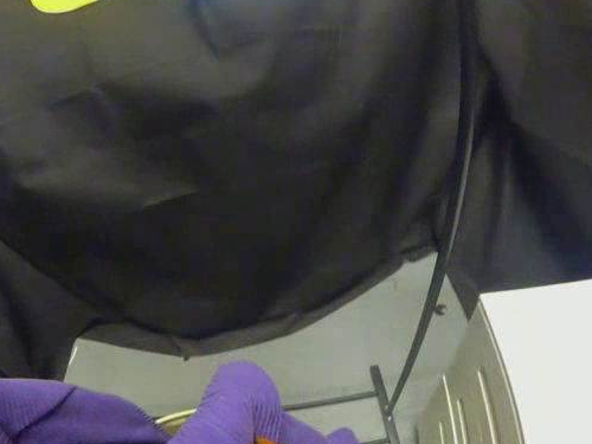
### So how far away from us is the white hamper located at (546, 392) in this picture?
Roughly 34.4 centimetres.

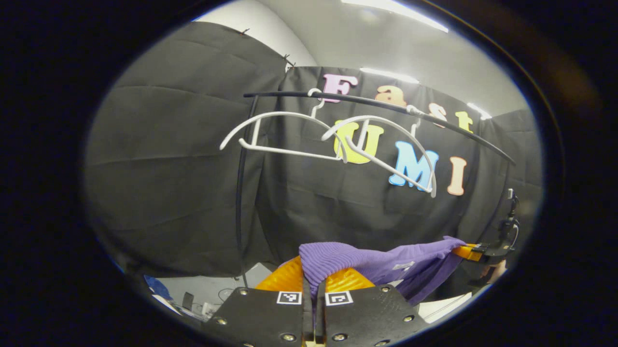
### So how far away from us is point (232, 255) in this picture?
Roughly 96.0 centimetres.

